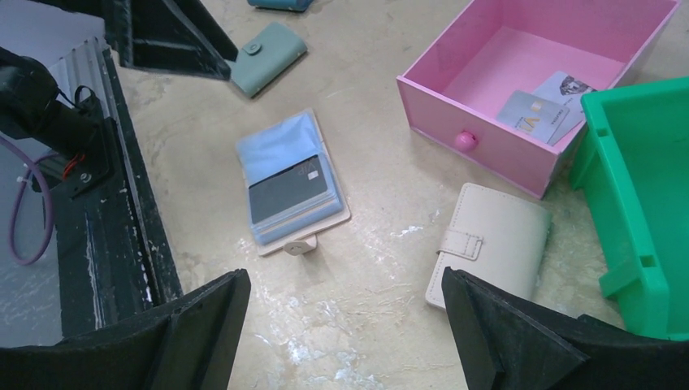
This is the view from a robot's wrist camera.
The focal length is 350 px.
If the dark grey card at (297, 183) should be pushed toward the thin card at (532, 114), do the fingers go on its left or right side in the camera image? Left.
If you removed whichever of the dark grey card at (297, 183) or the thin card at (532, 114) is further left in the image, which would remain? The thin card.
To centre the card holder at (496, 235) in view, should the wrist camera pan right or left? Right.
